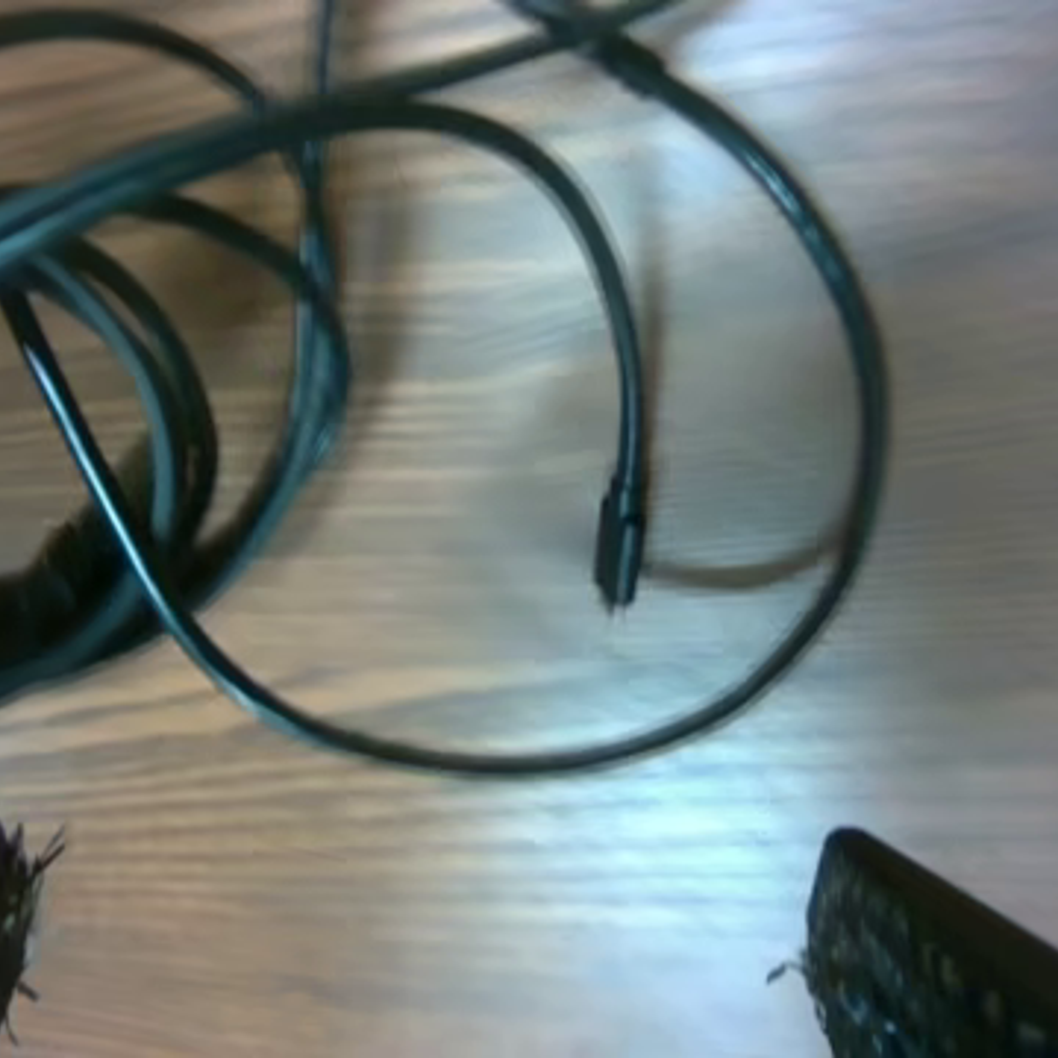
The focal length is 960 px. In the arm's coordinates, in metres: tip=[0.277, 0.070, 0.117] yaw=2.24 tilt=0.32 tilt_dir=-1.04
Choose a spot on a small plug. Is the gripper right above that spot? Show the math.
Small plug: pixel (621, 515)
Spot straight below the gripper: (620, 476)
Error right in the image ≈ 0.001 m
Error up in the image ≈ -0.008 m
Image right, in the arm's axes = (cos(yaw), sin(yaw)) = (cos(2.24), sin(2.24)) = (-0.620, 0.784)
Image up, in the arm's axes = (-sin(yaw), cos(yaw)) = (-0.784, -0.620)
Move = error right * image right + error up * image up = 0.001 * (-0.620, 0.784) + (-0.008) * (-0.784, -0.620) = (0.006, 0.006) m
Goal = tip + move = (0.277, 0.070) + (0.006, 0.006) = (0.283, 0.076) m
Distance to move = sqrt(0.006^2 + 0.006^2) = 0.008 m
Lined up (within 0.02 m)? 0.008 < 0.02, so yes
